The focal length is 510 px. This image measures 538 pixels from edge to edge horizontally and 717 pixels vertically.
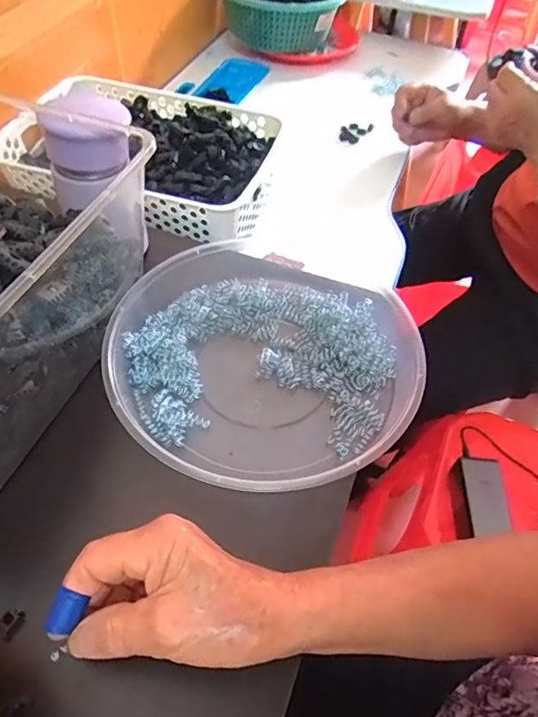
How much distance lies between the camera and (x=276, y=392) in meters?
0.405

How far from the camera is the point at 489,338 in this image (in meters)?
0.773

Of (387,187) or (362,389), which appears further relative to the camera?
(387,187)

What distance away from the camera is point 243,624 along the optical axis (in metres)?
0.241

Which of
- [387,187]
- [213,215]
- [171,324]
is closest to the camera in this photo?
[171,324]

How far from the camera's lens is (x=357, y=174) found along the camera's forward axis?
893 mm

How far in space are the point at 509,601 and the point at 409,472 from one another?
2.589 feet

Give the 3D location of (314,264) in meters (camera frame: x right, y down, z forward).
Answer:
(0.095, -0.196, 1.076)

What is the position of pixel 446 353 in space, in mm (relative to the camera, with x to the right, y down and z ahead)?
(279, -7, 812)

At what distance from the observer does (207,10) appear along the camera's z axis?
3.523 feet

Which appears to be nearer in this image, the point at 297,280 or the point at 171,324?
the point at 171,324

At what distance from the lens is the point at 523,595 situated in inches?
11.89

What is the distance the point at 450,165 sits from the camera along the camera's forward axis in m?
1.272

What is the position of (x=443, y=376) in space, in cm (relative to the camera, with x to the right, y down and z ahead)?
(28.1, 2.9, 82.9)

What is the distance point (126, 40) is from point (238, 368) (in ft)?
2.355

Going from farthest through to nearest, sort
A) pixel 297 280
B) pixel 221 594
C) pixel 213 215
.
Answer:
pixel 213 215 > pixel 297 280 > pixel 221 594

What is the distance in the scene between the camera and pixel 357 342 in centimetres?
42.1

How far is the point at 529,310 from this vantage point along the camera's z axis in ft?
2.425

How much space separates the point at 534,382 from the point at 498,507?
24.8 cm

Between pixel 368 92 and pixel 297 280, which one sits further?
pixel 368 92

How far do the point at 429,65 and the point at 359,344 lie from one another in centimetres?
94.7

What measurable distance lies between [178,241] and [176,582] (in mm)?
357

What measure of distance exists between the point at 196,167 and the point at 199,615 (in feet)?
1.603
